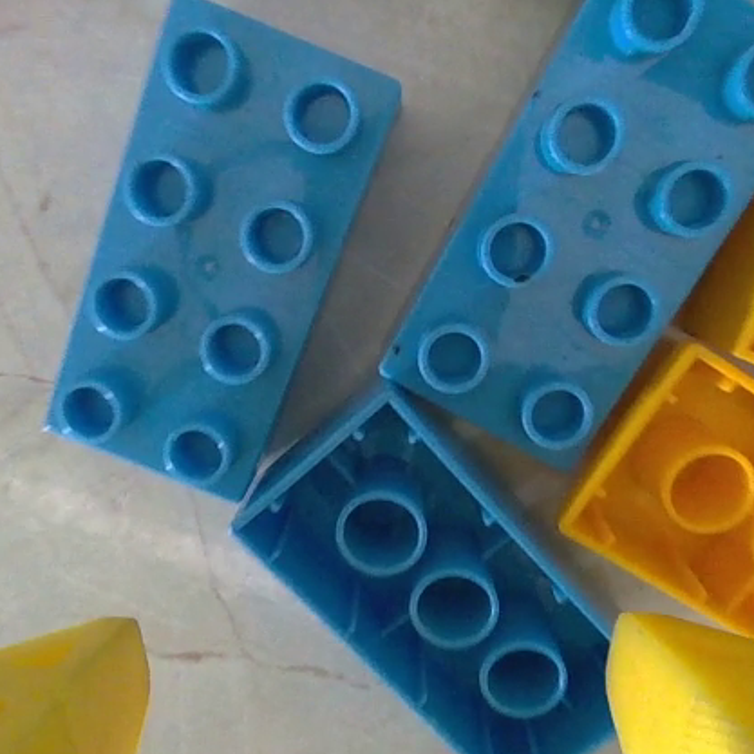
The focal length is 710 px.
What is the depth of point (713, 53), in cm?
8.5
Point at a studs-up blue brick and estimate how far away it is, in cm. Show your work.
Pixel: (675, 89)
Endpoints: (500, 146), (703, 270)
Span in pixels = √((703 - 500)² + (270 - 146)²) = 238 px
Real span ≈ 3.1 cm
Distance from the camera = focal length · real span / span in pixels = 710 · 3.1 / 238 = 9.2 cm
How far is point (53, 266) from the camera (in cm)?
11.7
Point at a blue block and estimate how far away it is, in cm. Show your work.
Pixel: (261, 129)
Endpoints: (128, 458), (292, 37)
Span in pixels = √((292 - 128)² + (458 - 37)²) = 452 px
Real span ≈ 6.1 cm
Distance from the camera = focal length · real span / span in pixels = 710 · 6.1 / 452 = 9.6 cm
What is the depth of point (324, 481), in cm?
11.0
